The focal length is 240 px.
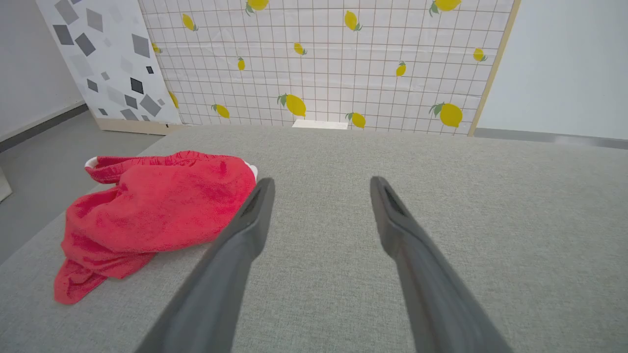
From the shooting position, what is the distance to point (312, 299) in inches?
7.94

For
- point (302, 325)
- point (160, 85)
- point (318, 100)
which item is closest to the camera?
point (302, 325)

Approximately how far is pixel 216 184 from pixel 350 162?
18.8 centimetres

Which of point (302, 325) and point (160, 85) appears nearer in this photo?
point (302, 325)

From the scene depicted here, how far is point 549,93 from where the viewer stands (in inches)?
33.54

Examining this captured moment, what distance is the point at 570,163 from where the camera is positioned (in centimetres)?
33.6

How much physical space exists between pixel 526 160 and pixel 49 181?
1.44 meters

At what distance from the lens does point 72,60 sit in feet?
3.19

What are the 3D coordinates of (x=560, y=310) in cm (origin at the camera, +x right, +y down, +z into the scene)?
(19.8, 11.3, 17.8)

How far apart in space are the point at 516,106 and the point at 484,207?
91.5cm

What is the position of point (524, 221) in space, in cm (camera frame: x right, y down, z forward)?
(22.9, 5.7, 25.1)

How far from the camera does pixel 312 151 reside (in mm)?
381

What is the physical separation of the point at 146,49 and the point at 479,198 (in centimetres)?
112.4

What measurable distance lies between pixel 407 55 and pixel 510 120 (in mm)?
557

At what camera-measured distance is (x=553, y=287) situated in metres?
0.19

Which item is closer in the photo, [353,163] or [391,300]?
[391,300]

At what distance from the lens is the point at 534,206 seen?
0.879ft

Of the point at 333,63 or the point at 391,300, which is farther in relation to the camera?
the point at 333,63

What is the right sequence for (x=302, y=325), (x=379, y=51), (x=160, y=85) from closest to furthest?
(x=302, y=325), (x=379, y=51), (x=160, y=85)

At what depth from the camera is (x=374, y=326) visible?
0.18 metres

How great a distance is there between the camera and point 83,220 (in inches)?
7.60

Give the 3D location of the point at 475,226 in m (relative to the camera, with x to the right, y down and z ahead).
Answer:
(0.171, 0.061, 0.248)

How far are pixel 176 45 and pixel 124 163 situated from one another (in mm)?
796
